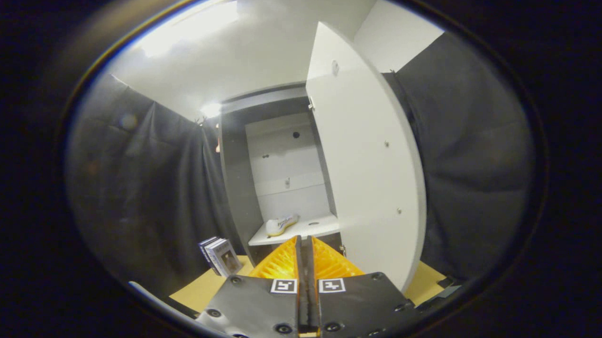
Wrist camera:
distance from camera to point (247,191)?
Roughly 62.3 cm.
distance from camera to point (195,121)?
Roughly 107.2 cm.
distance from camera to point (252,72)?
Roughly 100.2 cm.
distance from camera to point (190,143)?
Roughly 97.3 cm.
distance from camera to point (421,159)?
Roughly 80.1 cm.
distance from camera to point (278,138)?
Roughly 78.0 cm.
